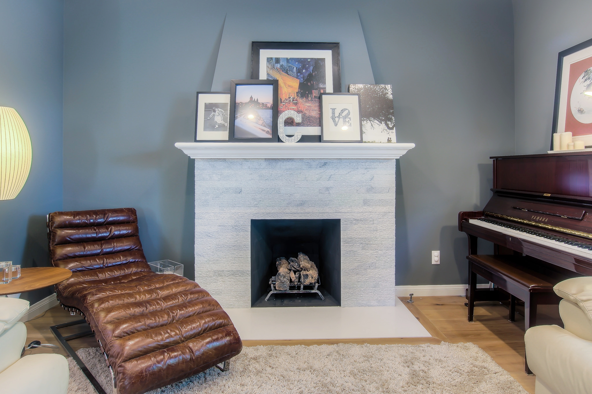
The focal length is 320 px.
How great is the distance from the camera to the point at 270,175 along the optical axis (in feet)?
7.98

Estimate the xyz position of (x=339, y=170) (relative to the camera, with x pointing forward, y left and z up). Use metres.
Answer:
(2.44, -0.34, 0.20)

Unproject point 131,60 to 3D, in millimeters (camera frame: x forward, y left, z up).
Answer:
(2654, 1377, 1144)

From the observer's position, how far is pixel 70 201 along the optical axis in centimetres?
267

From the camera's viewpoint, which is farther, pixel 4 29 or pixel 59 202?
pixel 59 202

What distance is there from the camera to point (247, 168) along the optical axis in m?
2.42

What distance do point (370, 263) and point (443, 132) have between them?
1307 mm

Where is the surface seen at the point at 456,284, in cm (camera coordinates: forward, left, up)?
(280, -142, -78)

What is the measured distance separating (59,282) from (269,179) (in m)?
1.41

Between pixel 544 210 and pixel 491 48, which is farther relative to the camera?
pixel 491 48

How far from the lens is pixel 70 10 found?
2619mm

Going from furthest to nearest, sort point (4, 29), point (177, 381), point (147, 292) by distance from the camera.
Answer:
1. point (4, 29)
2. point (147, 292)
3. point (177, 381)

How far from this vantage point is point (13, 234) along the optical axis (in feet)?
7.19

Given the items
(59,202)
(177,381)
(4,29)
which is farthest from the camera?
(59,202)

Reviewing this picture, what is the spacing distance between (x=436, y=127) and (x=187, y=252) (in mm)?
2414

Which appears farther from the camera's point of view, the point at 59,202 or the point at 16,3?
the point at 59,202

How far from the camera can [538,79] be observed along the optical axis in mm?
2533

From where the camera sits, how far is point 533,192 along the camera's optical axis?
2100mm

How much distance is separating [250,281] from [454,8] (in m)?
2.85

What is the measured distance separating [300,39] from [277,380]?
2481mm

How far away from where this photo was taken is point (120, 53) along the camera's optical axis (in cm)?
265

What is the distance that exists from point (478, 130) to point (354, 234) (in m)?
1.45

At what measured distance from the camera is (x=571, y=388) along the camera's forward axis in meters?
1.10
